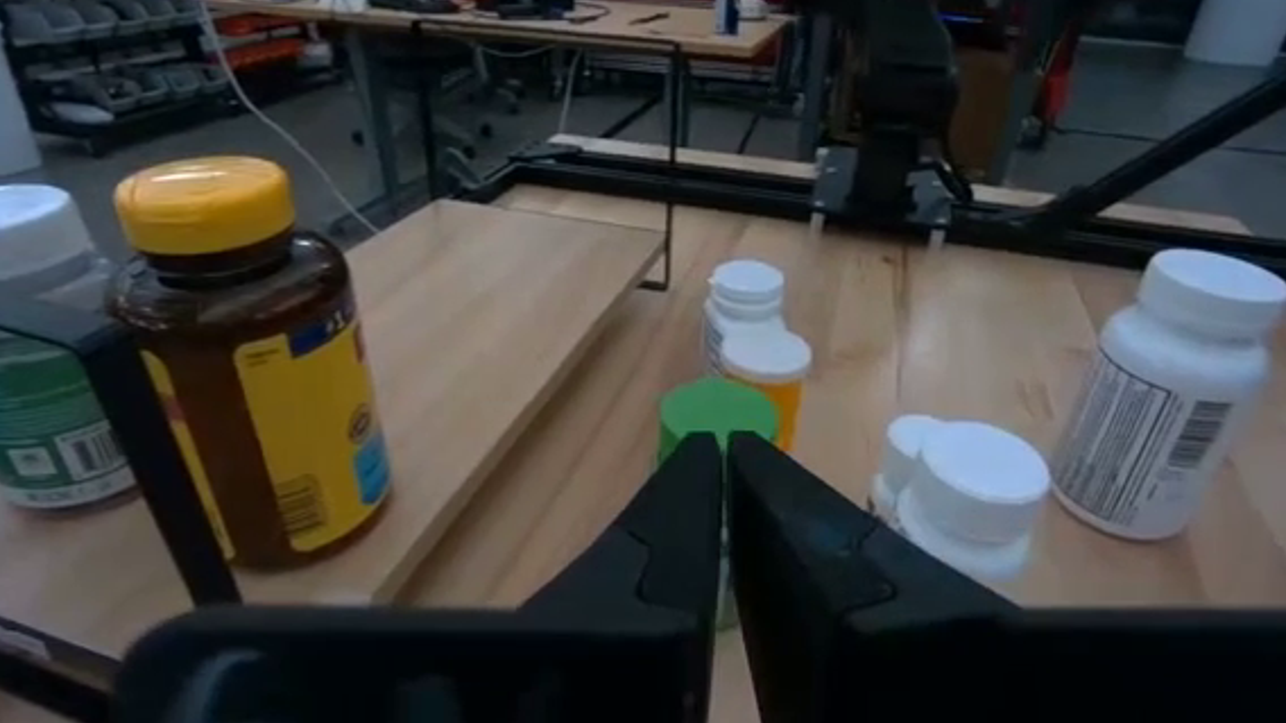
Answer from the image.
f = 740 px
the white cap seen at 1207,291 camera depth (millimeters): 298
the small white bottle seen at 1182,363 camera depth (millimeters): 309
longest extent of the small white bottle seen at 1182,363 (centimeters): 13.8
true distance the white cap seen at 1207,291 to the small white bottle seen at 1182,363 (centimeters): 3.2
